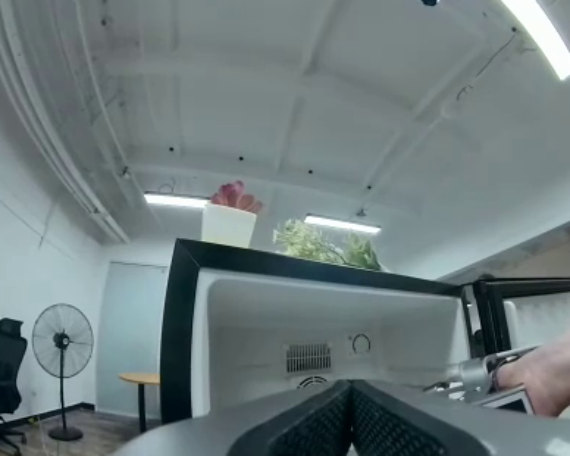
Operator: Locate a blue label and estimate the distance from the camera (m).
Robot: The camera can't see the blue label from here.
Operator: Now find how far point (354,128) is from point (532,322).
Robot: The straight-line distance between point (532,322) and point (354,128) is 3.39 m.
